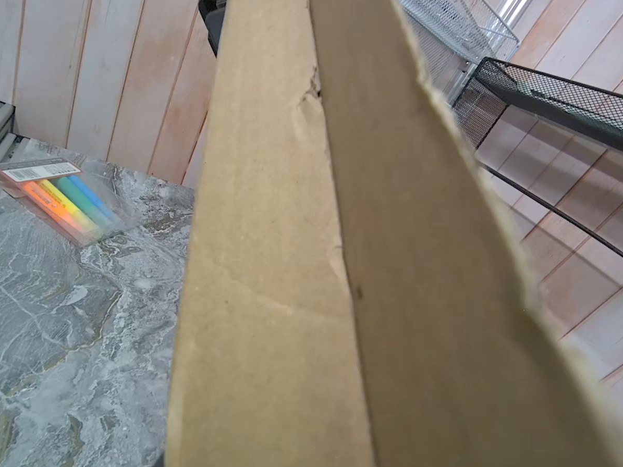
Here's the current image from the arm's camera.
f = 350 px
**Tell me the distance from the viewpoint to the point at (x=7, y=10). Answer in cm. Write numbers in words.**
Forty-five centimetres

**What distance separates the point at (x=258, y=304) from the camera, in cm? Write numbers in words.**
Eight centimetres

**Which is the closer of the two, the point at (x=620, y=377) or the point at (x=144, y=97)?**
The point at (x=620, y=377)

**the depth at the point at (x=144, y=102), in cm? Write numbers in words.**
Fifty-eight centimetres

